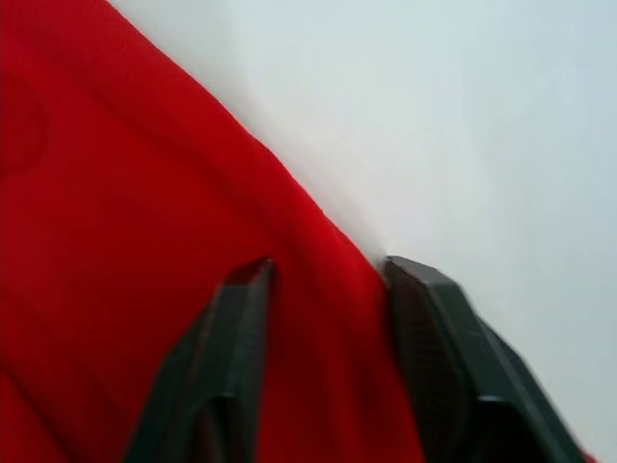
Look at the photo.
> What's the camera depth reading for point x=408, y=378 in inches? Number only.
3.1
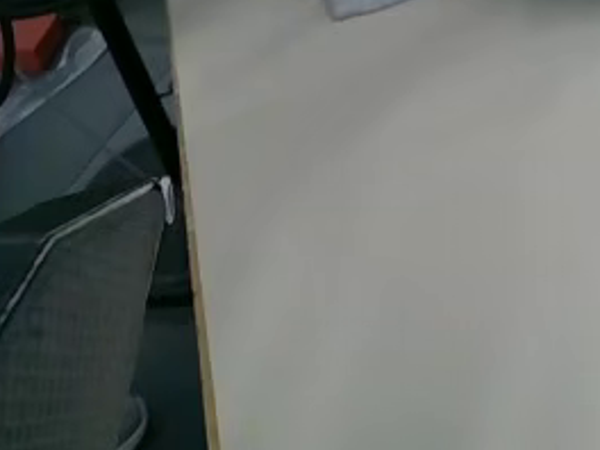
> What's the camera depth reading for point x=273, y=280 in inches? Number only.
12.5
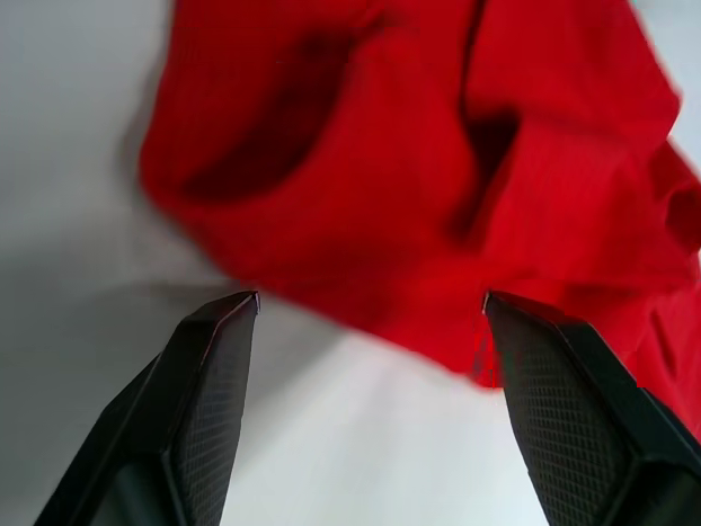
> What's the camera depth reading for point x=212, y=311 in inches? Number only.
3.2
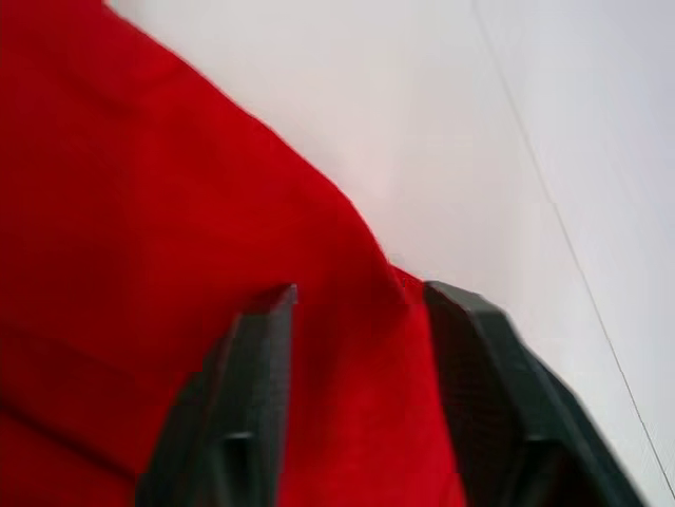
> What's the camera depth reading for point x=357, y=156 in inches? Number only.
5.2
